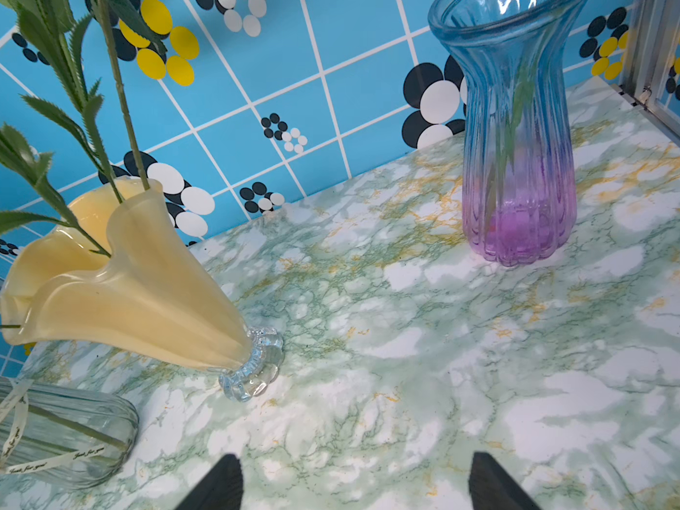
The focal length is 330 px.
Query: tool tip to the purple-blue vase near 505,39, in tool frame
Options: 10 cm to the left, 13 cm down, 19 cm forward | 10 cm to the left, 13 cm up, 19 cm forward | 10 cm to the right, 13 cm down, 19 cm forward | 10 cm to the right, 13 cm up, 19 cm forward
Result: 10 cm to the right, 13 cm up, 19 cm forward
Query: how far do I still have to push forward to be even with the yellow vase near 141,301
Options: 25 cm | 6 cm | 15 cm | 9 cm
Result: 15 cm
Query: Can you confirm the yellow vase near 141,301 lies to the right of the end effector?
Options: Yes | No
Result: No
